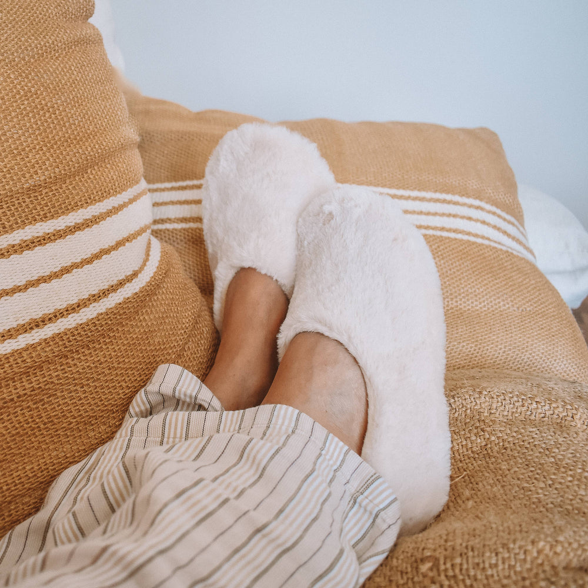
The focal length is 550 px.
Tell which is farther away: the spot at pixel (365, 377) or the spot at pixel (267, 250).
the spot at pixel (267, 250)

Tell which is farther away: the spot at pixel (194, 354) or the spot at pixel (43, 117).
the spot at pixel (194, 354)

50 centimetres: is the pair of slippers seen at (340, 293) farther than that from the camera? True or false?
false

